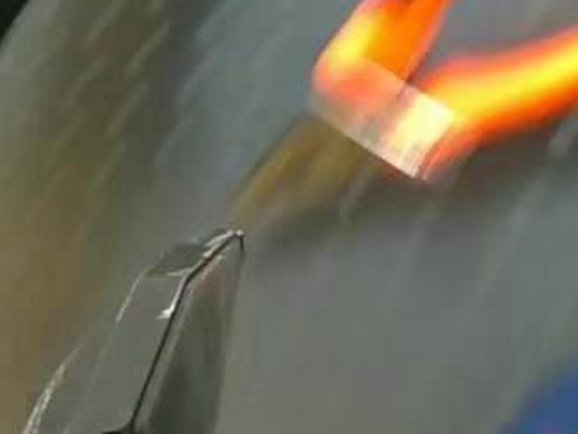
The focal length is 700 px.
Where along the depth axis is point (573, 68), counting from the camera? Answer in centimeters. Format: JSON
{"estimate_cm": 17.1}
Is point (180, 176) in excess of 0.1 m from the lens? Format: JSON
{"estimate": true}
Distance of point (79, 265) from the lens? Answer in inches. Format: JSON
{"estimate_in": 12.4}
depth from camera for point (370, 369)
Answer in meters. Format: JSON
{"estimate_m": 0.236}
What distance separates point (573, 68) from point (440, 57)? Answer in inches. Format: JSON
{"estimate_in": 2.0}
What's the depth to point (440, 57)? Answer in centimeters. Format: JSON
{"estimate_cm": 21.4}
